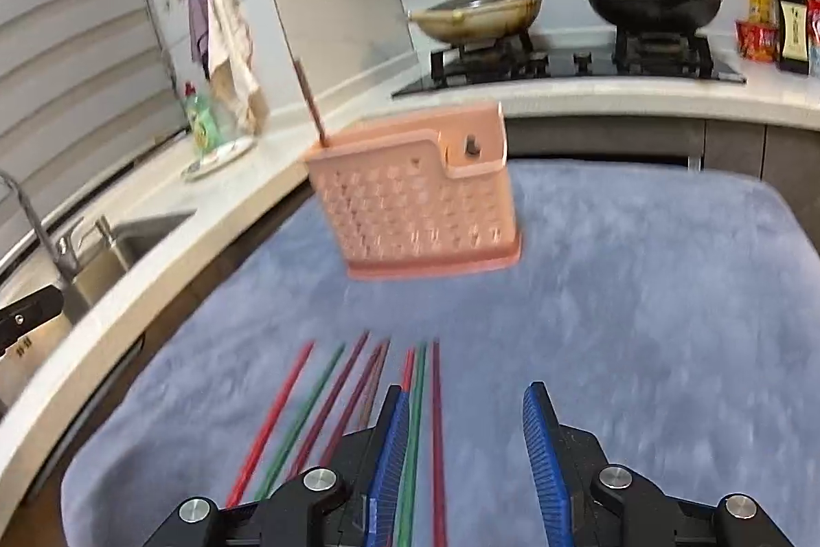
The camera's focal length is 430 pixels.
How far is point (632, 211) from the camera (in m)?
0.447
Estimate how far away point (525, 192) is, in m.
0.524
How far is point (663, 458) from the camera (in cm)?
23.2
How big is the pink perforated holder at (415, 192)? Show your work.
True size ≈ 16.2 cm
Edges: (400, 115), (424, 276)
Size in pixels = √((424 − 400)² + (276 − 115)²) = 163 px
